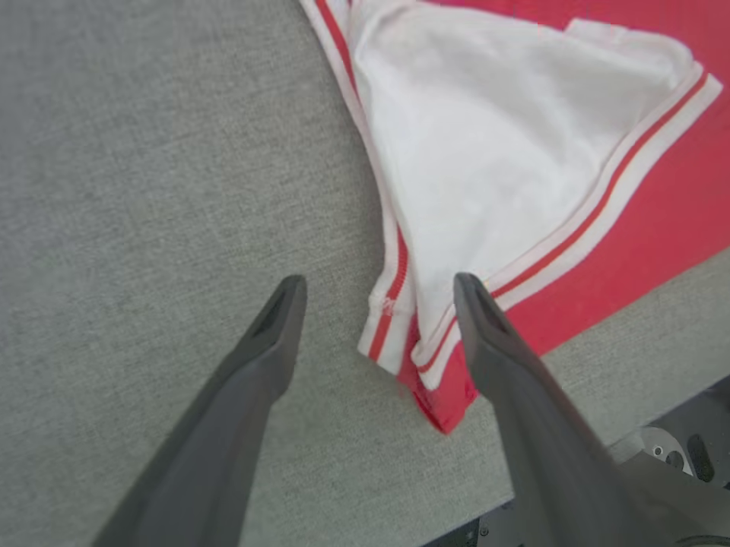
Is pixel x=253, y=406 nearer the camera than pixel x=78, y=235 is?
yes
Where along the depth axis is pixel x=658, y=81, counting from the camera (centimeters)? No need to be exact.
13 centimeters
Estimate the distance that separates pixel x=253, y=406 and pixel x=658, y=81. (in centimeters) No need to be exact.
18 centimeters
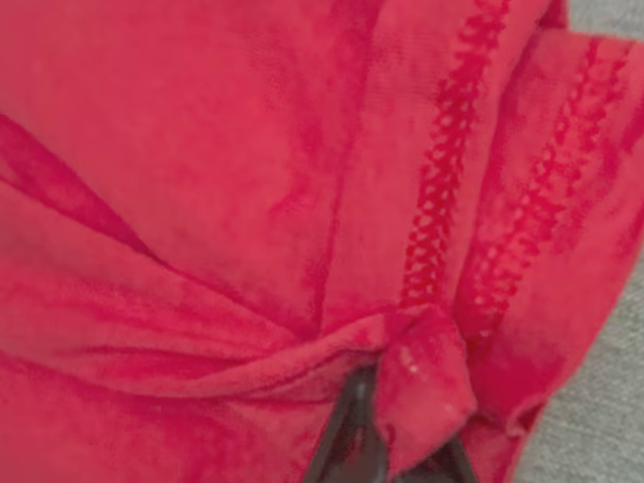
Where along the depth axis is pixel x=454, y=285, counting from the camera (centimeters)? No need to be exact.
9 centimeters
Estimate the distance that separates pixel x=613, y=330 and pixel x=356, y=359. (in centimeters) No need to be exact.
4 centimeters
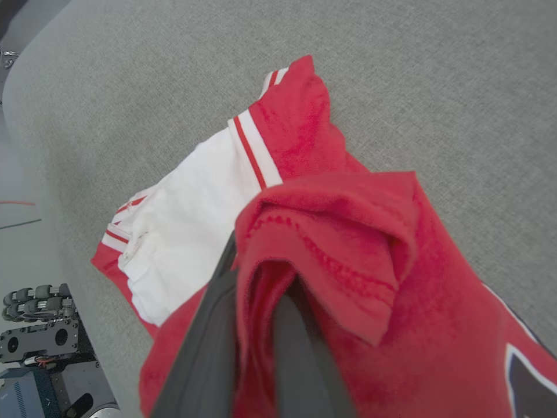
Where along the depth axis is pixel x=47, y=81, counting from the camera (centimeters)? No need to be exact.
28 centimeters
Estimate the distance that separates pixel x=47, y=81 and pixel x=232, y=203. (in centimeters) No need to be exact.
29 centimeters
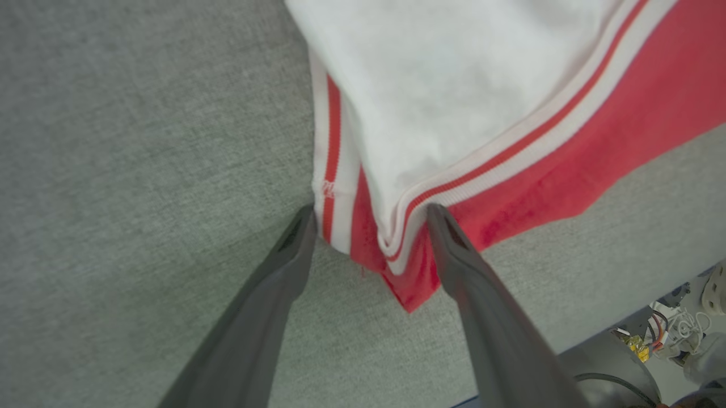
Where along the depth axis is pixel x=57, y=143, counting from the camera (centimeters)? No need to be exact.
7 centimeters
Estimate the distance that separates pixel x=637, y=205 and pixel x=57, y=143. (in centimeters) No need to be exact.
21 centimeters
